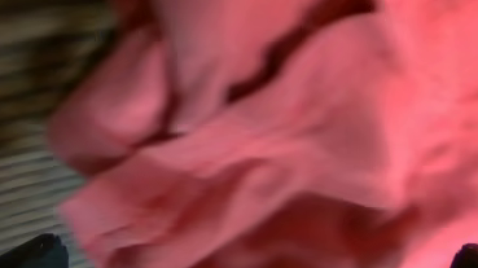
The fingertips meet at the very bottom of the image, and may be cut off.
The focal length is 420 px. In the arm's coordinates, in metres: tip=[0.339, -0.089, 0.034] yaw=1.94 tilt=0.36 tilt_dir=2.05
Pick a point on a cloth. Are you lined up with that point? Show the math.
Cloth: pixel (340, 113)
Spot straight below the gripper: (241, 224)
Error right in the image: about 0.025 m
Error up in the image: about 0.028 m
Image right, in the arm's axes = (cos(yaw), sin(yaw)) = (cos(1.94), sin(1.94)) = (-0.361, 0.933)
Image up, in the arm's axes = (-sin(yaw), cos(yaw)) = (-0.933, -0.361)
Move = error right * image right + error up * image up = 0.025 * (-0.361, 0.933) + 0.028 * (-0.933, -0.361) = (-0.035, 0.013) m
Goal = tip + move = (0.339, -0.089) + (-0.035, 0.013) = (0.304, -0.076) m
Length of the move = sqrt((-0.035)^2 + 0.013^2) = 0.037 m
Lined up (within 0.02 m)? 0.037 >= 0.02, so no
